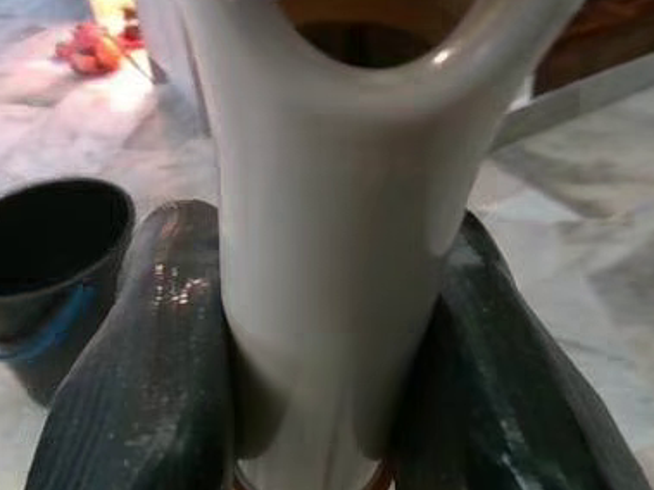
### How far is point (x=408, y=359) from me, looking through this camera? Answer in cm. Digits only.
7.3

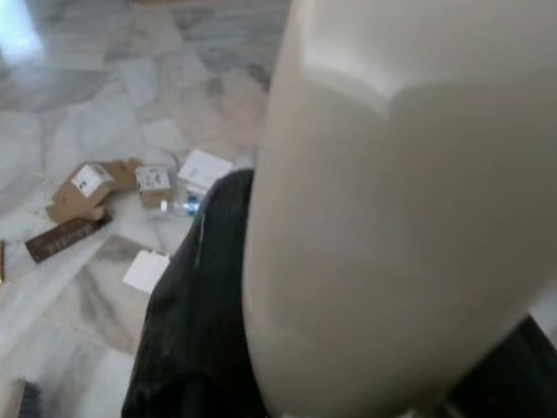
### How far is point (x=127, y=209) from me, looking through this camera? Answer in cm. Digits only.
108.4

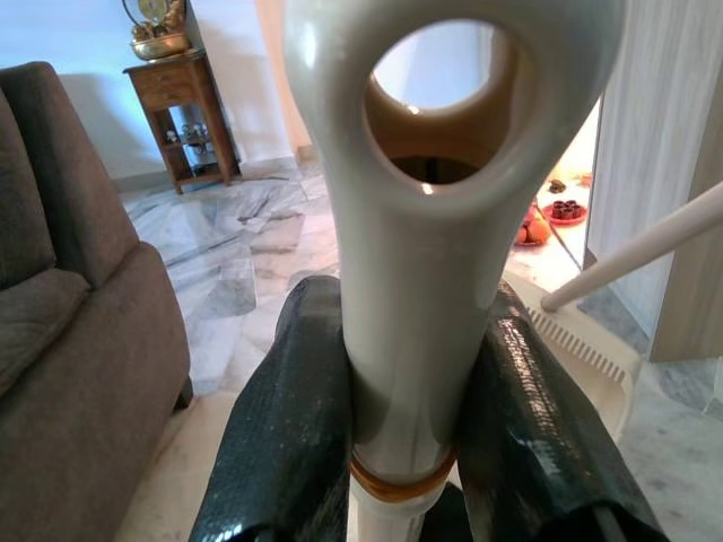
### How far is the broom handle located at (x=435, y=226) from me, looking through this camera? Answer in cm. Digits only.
5.9

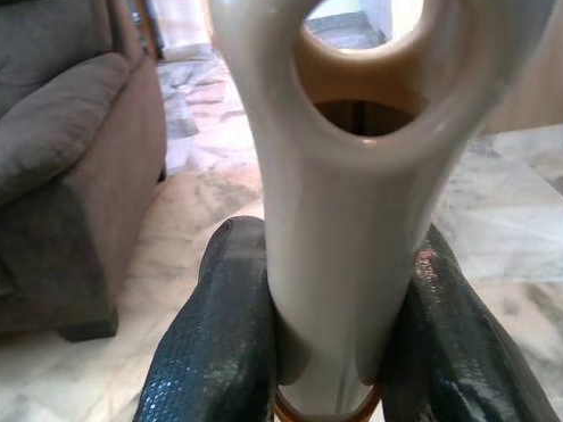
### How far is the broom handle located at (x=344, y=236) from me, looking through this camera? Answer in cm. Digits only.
5.8

